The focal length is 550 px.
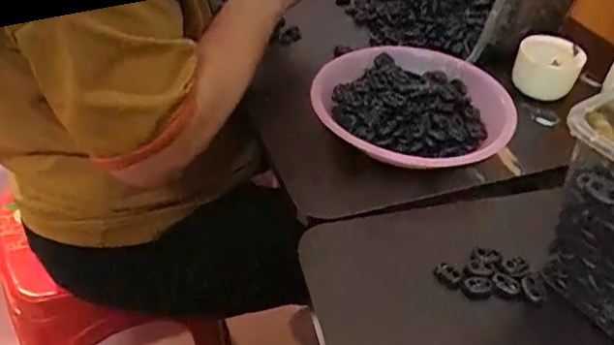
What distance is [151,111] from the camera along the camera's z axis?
45.1 cm

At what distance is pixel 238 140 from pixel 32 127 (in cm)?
23.0

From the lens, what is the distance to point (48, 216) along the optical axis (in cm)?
56.6

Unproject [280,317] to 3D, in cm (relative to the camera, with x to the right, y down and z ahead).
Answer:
(-5.8, 31.3, 118.4)

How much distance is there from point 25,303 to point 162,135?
0.39 m

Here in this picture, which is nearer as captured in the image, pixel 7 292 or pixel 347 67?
pixel 347 67

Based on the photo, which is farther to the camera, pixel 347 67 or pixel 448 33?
pixel 448 33

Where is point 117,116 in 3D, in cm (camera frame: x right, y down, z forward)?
(-15.0, -4.4, 43.5)

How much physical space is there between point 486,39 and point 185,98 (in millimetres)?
365

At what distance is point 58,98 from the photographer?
40.7cm

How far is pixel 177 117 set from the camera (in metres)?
0.48

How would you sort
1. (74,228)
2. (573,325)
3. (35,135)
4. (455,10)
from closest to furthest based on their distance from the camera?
1. (573,325)
2. (35,135)
3. (74,228)
4. (455,10)

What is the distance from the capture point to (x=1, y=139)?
521 mm

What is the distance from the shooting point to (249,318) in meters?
1.17

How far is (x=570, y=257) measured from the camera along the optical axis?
39.6 cm

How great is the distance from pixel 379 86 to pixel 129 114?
24.8 centimetres

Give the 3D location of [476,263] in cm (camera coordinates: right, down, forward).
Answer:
(13.1, 7.0, 42.2)

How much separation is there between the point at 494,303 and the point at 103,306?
1.655 feet

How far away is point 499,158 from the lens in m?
0.51

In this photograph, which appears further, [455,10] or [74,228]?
[455,10]

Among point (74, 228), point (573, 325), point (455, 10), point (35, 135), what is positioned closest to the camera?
point (573, 325)

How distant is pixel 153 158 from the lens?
1.607 feet
